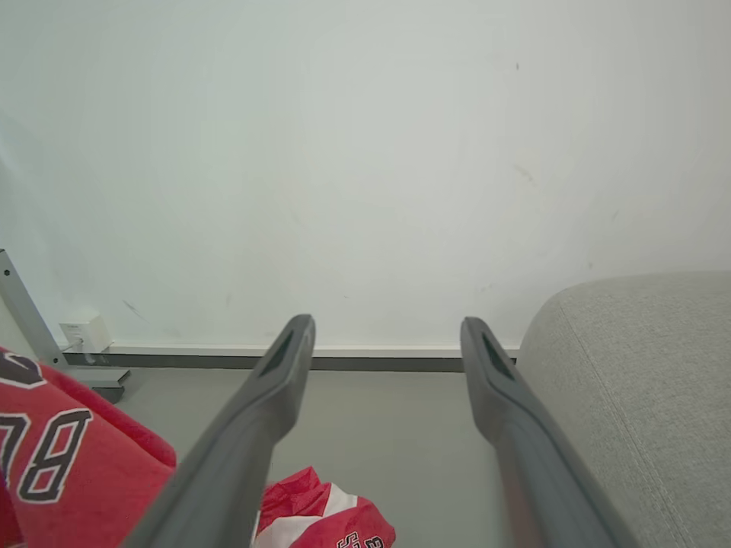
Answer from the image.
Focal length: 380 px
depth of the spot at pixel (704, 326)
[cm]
It's 30.9 centimetres away.
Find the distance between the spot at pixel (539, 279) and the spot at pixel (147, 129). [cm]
Roughly 79.6 centimetres in a straight line.
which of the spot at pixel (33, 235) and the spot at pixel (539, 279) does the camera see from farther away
The spot at pixel (33, 235), it's more distant.
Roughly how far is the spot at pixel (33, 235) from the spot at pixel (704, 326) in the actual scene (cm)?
The distance is about 124.5 centimetres.
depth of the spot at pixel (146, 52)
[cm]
68.4 centimetres, roughly.
